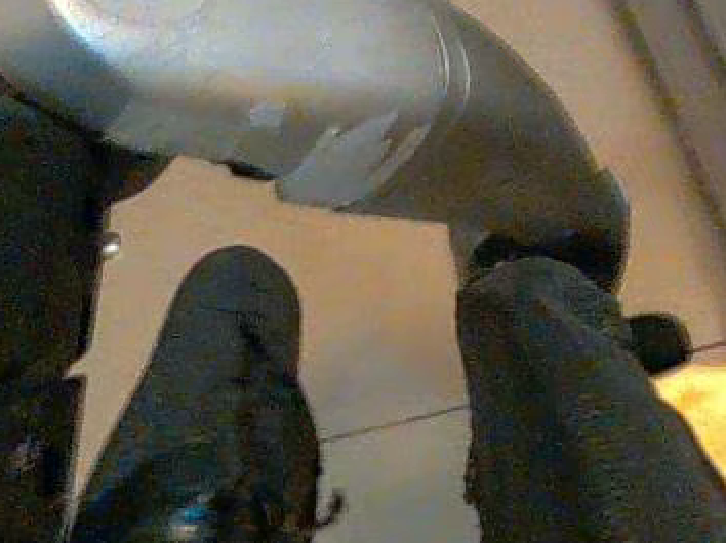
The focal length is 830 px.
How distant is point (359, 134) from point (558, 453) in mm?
237

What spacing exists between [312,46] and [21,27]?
0.300 feet

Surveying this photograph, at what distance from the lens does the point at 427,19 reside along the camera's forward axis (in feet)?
1.025

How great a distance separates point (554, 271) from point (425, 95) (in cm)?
22.1

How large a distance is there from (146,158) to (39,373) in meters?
0.106

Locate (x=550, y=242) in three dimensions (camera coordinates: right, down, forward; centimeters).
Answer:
(10.4, -1.6, 47.1)

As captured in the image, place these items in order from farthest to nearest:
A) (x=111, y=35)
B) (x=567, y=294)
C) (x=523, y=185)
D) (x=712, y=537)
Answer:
(x=523, y=185) > (x=111, y=35) > (x=567, y=294) > (x=712, y=537)

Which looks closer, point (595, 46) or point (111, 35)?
point (111, 35)

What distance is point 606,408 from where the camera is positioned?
0.235ft

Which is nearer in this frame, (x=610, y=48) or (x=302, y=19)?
(x=302, y=19)

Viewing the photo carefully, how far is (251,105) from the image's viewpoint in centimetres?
26.2

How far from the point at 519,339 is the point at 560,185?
352mm

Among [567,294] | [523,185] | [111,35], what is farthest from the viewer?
[523,185]

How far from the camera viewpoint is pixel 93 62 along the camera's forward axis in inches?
8.89

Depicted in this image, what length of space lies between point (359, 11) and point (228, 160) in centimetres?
6.9

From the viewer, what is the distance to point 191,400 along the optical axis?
2.75 inches

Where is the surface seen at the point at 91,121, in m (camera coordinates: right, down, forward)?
(-0.082, -0.045, 0.244)

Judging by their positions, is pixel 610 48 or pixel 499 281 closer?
pixel 499 281

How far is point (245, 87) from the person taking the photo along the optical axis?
10.09 inches

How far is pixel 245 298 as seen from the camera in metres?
0.089

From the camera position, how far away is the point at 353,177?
31.8 centimetres

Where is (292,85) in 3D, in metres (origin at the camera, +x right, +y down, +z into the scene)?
(-0.023, -0.060, 0.266)

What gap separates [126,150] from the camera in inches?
9.99
